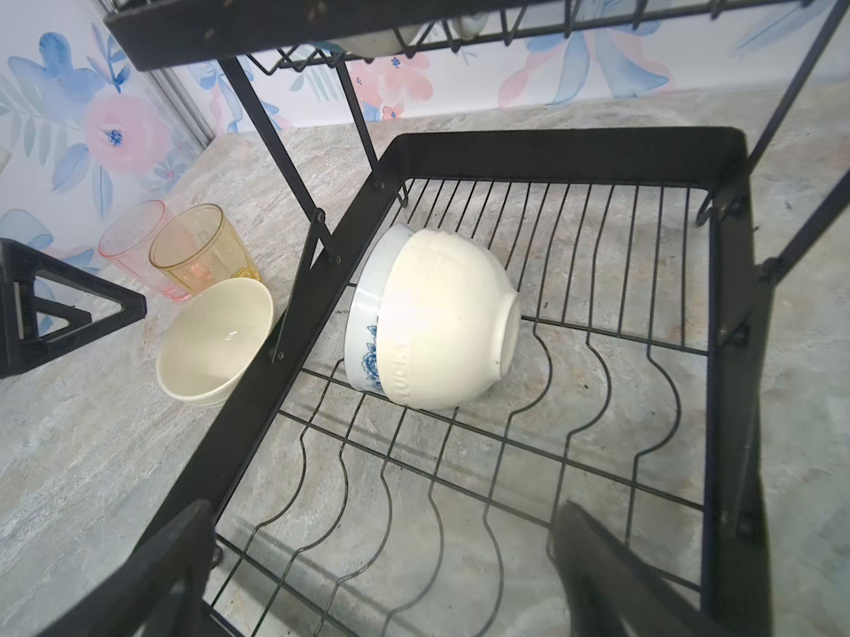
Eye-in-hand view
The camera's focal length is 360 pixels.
### To avoid the glossy cream bowl near (452, 306), does the gripper go right or left?
left

### Toward the glossy cream bowl near (452, 306), how far does the blue-and-white bowl near (360, 333) need to go in each camera direction: left/right, up/down, forward/back? Use meters. Count right and down and forward as positive.
[+0.049, -0.014, -0.021]

